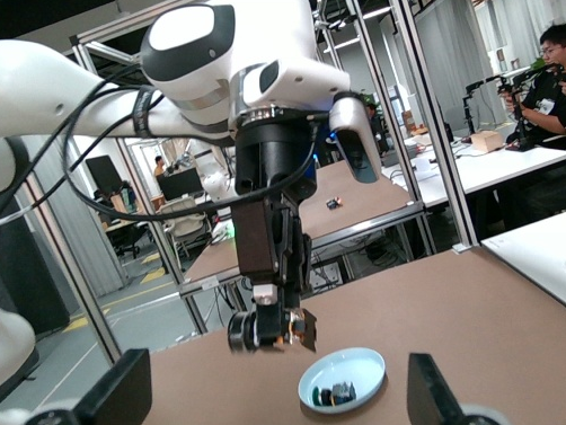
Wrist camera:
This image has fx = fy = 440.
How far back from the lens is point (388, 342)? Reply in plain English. Point (388, 342) sits about 97.8 cm away.
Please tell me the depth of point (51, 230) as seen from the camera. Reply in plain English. It's 129.3 cm away.
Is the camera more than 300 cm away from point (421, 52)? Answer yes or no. no
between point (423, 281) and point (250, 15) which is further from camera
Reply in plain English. Point (423, 281).
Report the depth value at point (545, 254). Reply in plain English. Depth: 108.2 cm.
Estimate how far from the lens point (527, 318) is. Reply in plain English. About 86.4 cm from the camera.
